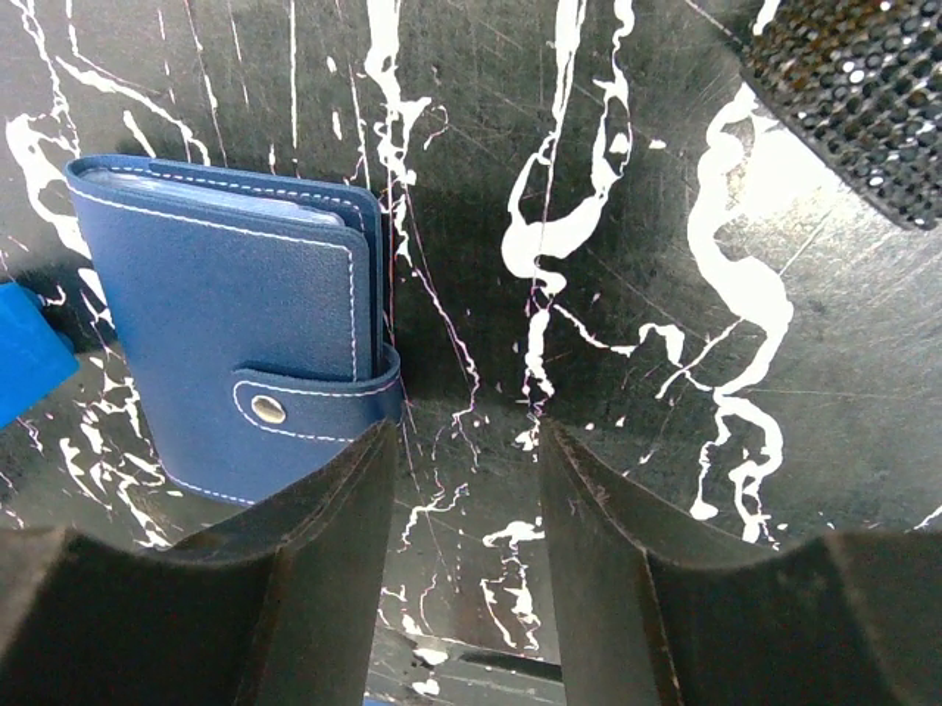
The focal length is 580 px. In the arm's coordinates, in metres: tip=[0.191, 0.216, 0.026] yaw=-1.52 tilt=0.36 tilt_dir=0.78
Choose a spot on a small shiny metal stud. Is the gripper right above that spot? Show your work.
Small shiny metal stud: at (267, 408)
Going straight down, the gripper lands at: (478, 402)
Gap right in the picture ≈ -0.052 m
Gap up in the picture ≈ 0.006 m
Picture right, in the arm's axes = (cos(yaw), sin(yaw)) = (cos(-1.52), sin(-1.52)) = (0.051, -0.999)
Picture up, in the arm's axes = (-sin(yaw), cos(yaw)) = (0.999, 0.051)
Move = gap right × picture right + gap up × picture up = -0.052 × (0.051, -0.999) + 0.006 × (0.999, 0.051) = (0.003, 0.052) m
Target = tip + move = (0.191, 0.216) + (0.003, 0.052) = (0.194, 0.268) m
Length of the move = √(0.003² + 0.052²) = 0.052 m
Lined up (within 0.02 m)? 0.052 ≥ 0.02, so no
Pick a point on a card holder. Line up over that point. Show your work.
Card holder: at (246, 308)
Going straight down, the gripper lands at: (478, 402)
Gap right in the picture ≈ -0.052 m
Gap up in the picture ≈ 0.034 m
Picture right, in the arm's axes = (cos(yaw), sin(yaw)) = (cos(-1.52), sin(-1.52)) = (0.051, -0.999)
Picture up, in the arm's axes = (-sin(yaw), cos(yaw)) = (0.999, 0.051)
Move = gap right × picture right + gap up × picture up = -0.052 × (0.051, -0.999) + 0.034 × (0.999, 0.051) = (0.031, 0.054) m
Target = tip + move = (0.191, 0.216) + (0.031, 0.054) = (0.222, 0.270) m
Length of the move = √(0.031² + 0.054²) = 0.062 m
Lined up already (within 0.02 m)? 0.062 ≥ 0.02, so no
